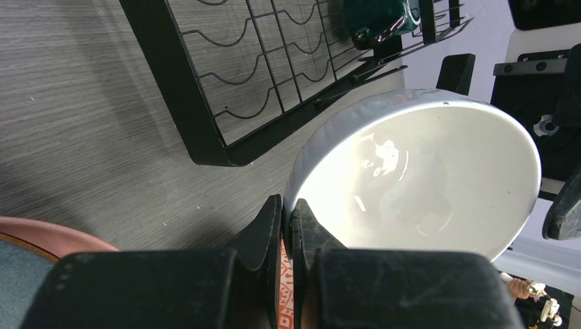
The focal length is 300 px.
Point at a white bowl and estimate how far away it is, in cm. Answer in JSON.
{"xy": [416, 174], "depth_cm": 16.5}
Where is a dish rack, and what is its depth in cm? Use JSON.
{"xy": [204, 116], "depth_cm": 20.5}
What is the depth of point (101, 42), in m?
0.213
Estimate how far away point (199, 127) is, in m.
0.216
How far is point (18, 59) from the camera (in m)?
0.180
